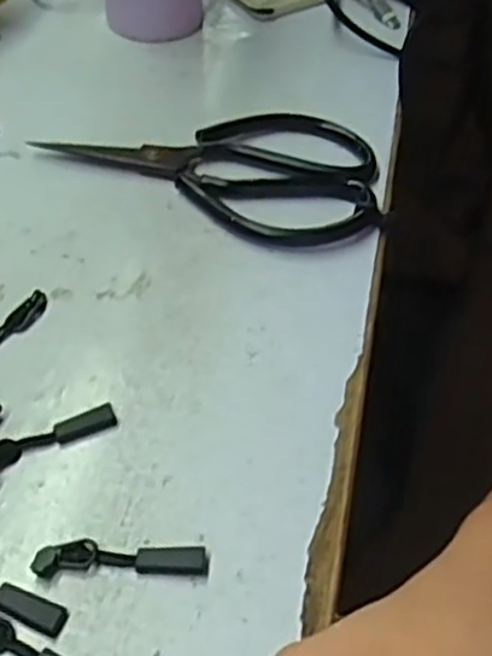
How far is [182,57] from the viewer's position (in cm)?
47.6

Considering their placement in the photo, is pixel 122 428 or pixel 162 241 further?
pixel 162 241

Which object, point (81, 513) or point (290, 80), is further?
point (290, 80)

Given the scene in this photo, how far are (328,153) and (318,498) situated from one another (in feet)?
0.648

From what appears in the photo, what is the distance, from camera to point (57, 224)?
14.90 inches

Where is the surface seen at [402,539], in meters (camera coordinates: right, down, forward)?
(0.150, 0.200, 0.766)

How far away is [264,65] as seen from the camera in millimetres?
474

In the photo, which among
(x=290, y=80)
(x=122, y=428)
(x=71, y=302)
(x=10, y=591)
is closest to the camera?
(x=10, y=591)

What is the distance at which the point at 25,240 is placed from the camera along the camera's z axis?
37.3 centimetres

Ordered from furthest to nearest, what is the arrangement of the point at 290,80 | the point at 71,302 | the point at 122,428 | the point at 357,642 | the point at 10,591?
the point at 290,80 > the point at 71,302 > the point at 122,428 > the point at 10,591 > the point at 357,642

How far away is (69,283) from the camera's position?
36.1 centimetres

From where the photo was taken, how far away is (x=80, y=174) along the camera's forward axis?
40.1 centimetres

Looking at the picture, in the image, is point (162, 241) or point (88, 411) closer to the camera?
point (88, 411)

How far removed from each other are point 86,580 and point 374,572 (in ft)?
1.750

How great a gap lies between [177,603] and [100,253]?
165mm

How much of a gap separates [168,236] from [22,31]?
7.96 inches

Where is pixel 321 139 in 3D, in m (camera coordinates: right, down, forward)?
(0.043, -0.107, 0.427)

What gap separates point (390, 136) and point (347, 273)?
0.102m

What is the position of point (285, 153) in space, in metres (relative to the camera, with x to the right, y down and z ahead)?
(0.021, -0.095, 0.411)

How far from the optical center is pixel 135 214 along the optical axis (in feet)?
1.274

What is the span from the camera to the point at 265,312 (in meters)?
0.354

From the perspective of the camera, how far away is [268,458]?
307 mm

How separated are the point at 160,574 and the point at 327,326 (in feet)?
0.425
